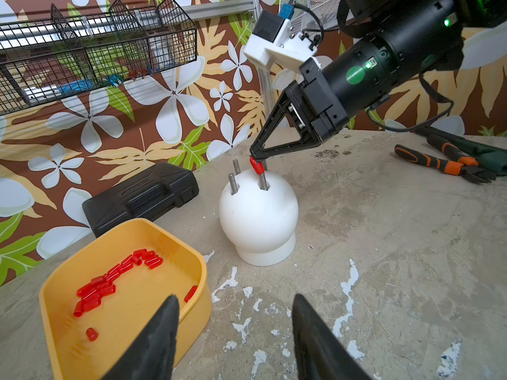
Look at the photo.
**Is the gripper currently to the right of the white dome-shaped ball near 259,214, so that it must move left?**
No

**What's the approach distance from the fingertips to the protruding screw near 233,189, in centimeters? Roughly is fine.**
Approximately 19 cm

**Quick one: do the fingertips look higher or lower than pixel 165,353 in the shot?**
Higher

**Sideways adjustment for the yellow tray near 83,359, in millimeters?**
176 mm left

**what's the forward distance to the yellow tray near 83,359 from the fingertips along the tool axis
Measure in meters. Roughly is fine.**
Approximately 0.07 m

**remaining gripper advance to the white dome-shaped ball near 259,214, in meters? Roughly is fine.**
Approximately 0.16 m

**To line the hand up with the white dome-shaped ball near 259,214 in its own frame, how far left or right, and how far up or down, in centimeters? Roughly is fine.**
3 cm right, then 6 cm down

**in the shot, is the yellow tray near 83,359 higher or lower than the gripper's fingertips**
Lower

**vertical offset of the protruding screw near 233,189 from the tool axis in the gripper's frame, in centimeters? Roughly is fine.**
4 cm down

